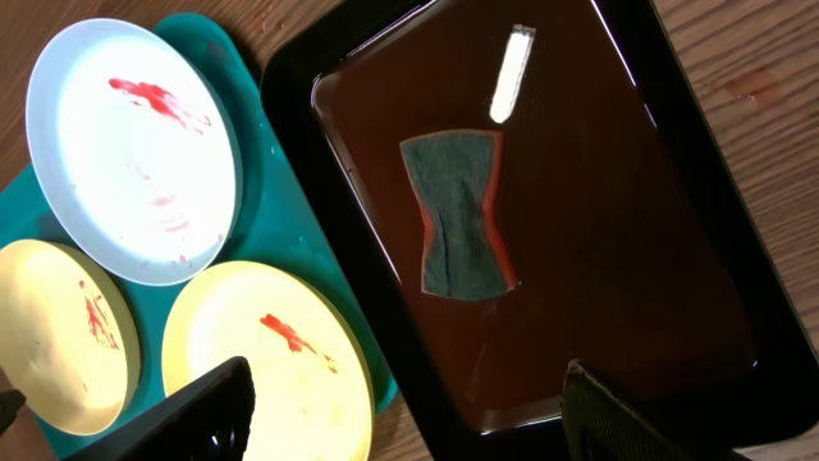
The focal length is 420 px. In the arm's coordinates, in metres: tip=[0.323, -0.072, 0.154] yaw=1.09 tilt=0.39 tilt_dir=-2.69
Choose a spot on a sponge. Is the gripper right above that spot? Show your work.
Sponge: at (457, 214)
Where the gripper would land: (487, 246)
Offset right in the image ~ -0.016 m
Offset up in the image ~ 0.018 m
Image right, in the arm's axes = (cos(yaw), sin(yaw)) = (cos(1.09), sin(1.09)) = (0.462, 0.887)
Image up, in the arm's axes = (-sin(yaw), cos(yaw)) = (-0.887, 0.462)
Move = offset right * image right + offset up * image up = -0.016 * (0.462, 0.887) + 0.018 * (-0.887, 0.462) = (-0.023, -0.006) m
Goal = tip + move = (0.323, -0.072) + (-0.023, -0.006) = (0.300, -0.078) m
Distance to move = sqrt((-0.023)**2 + (-0.006)**2) = 0.024 m
Lined up (within 0.02 m)? 0.024 >= 0.02, so no
